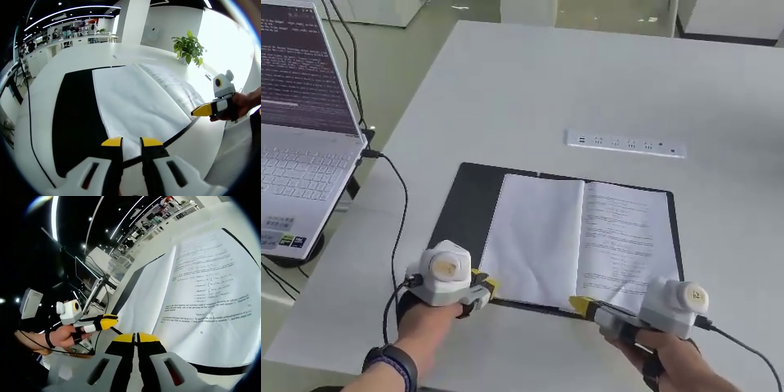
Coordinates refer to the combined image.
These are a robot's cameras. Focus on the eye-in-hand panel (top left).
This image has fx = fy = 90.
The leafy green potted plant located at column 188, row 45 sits 0.570 m from the camera.
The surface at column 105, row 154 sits 0.066 m from the camera.
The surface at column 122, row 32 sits 2.124 m from the camera.
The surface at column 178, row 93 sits 0.247 m from the camera.
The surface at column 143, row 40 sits 2.996 m from the camera.
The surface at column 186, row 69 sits 0.561 m from the camera.
